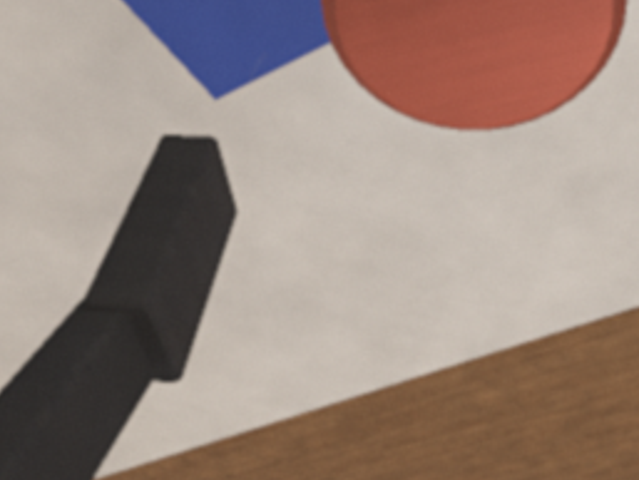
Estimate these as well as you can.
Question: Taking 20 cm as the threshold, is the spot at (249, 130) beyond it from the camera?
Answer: Yes

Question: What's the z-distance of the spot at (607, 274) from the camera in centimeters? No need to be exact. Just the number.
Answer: 39

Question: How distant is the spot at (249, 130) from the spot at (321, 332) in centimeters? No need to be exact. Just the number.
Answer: 15

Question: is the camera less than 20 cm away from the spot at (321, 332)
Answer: No

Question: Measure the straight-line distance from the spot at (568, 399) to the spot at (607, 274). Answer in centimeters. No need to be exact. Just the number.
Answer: 157

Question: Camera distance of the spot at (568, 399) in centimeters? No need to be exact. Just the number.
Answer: 185

